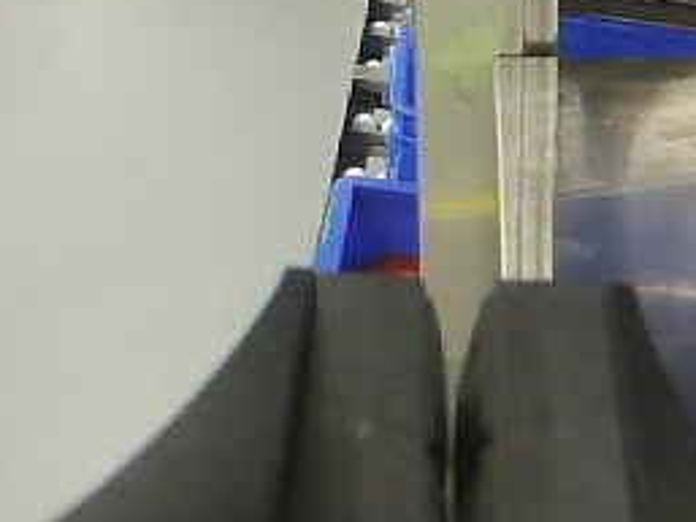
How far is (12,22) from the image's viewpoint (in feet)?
8.003

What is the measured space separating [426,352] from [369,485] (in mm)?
18

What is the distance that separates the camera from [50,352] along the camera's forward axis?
5.310 ft

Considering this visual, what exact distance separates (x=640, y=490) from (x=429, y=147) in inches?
20.00

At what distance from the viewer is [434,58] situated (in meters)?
0.572

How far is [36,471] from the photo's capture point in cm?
146.1

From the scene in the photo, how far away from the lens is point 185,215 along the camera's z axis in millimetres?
1952

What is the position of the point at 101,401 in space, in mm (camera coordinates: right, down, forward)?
(-274, 154, 1555)

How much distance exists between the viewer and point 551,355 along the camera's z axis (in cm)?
10.0

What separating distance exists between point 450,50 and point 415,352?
18.72 inches

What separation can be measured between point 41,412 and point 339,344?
1.464 m

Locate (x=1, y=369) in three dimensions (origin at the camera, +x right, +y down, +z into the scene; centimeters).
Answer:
(-38.5, 11.7, 155.4)

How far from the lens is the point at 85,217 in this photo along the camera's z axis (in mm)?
1881

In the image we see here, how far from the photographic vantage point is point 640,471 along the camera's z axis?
0.088 metres

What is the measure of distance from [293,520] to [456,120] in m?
0.504

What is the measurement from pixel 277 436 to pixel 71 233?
1.784 m

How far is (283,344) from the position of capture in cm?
10.4

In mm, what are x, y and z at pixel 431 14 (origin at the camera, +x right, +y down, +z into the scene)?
(36, -105, 563)
